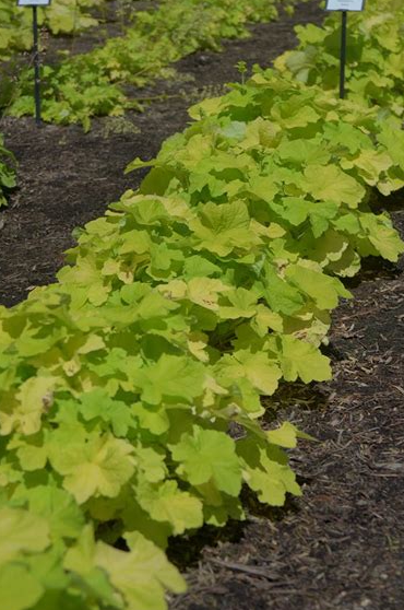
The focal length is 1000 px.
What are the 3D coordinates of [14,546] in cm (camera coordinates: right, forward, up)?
(-36, 190, -46)

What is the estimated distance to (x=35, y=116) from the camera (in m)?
6.80

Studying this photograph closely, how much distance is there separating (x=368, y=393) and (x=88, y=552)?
180 centimetres

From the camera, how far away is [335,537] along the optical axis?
9.31 feet

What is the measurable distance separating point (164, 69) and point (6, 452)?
18.1 ft

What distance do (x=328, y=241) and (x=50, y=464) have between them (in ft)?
6.54

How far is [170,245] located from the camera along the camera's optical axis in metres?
3.47

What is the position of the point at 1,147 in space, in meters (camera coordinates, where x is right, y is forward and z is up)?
(-1.14, 5.67, 0.90)

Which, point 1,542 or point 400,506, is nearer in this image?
point 1,542

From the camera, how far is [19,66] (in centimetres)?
786

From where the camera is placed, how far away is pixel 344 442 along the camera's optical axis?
333 cm

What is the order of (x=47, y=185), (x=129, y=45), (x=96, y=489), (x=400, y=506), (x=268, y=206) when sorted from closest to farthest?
1. (x=96, y=489)
2. (x=400, y=506)
3. (x=268, y=206)
4. (x=47, y=185)
5. (x=129, y=45)

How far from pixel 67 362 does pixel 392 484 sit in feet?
3.64

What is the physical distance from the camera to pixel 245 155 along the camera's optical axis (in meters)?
4.14

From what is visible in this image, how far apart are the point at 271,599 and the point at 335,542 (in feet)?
1.04

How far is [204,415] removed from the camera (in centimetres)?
277

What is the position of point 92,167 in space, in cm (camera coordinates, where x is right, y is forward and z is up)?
(-66, 602, 83)

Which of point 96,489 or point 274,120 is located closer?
point 96,489

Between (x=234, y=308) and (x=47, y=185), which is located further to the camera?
(x=47, y=185)

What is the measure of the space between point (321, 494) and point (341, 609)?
55cm

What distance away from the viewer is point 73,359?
2674 mm

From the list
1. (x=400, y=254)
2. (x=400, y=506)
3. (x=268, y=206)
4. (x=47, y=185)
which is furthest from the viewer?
(x=47, y=185)

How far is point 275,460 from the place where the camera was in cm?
293
